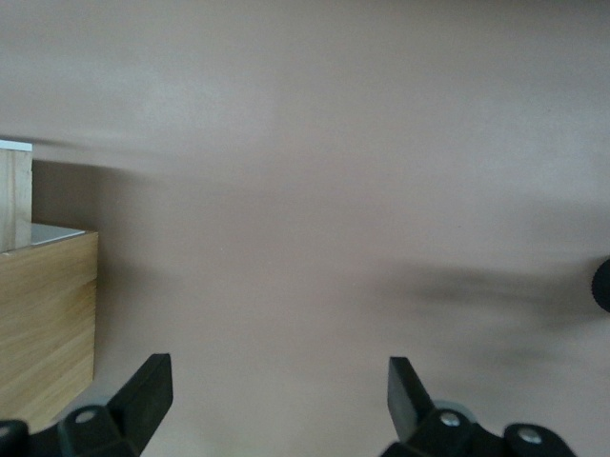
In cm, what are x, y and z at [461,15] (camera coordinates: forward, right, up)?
(48.1, 20.3, 28.3)

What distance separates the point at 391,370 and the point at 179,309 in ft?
1.60

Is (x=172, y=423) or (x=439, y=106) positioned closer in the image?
(x=439, y=106)

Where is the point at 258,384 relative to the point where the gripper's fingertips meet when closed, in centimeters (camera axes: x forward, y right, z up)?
(41.8, -6.6, -18.5)

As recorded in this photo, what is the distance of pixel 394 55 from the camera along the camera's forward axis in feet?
1.62

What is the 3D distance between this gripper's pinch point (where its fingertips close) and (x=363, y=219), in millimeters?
386

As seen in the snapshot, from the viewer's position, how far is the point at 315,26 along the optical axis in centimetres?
49.3

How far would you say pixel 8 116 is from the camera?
538 mm

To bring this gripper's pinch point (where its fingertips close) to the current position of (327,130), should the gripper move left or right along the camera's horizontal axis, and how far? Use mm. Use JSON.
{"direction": "right", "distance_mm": 39}

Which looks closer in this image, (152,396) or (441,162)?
(152,396)

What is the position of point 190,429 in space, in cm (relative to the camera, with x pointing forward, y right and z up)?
(60.1, -19.3, -32.9)

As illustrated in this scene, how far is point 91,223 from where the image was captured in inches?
21.86

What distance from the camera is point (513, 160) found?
0.51 meters

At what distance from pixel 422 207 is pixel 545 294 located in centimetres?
22.4

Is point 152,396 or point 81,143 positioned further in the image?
point 81,143

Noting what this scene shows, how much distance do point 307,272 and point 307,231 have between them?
6.2 centimetres

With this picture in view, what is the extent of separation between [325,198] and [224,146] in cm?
16.2

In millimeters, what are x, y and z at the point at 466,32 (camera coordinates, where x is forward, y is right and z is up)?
(484, 211, 262)

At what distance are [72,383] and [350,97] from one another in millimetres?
578

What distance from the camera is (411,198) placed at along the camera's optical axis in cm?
52.3

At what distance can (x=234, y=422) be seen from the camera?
23.41 inches

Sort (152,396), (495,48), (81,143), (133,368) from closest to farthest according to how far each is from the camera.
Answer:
(152,396) < (495,48) < (81,143) < (133,368)

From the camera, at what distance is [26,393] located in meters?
0.45

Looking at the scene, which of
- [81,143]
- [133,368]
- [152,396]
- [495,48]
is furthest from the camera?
[133,368]

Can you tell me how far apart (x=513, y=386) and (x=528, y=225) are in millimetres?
248

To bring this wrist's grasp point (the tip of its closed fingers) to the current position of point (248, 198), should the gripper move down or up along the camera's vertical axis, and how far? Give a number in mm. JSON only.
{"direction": "up", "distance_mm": 106}

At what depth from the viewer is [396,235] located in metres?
0.53
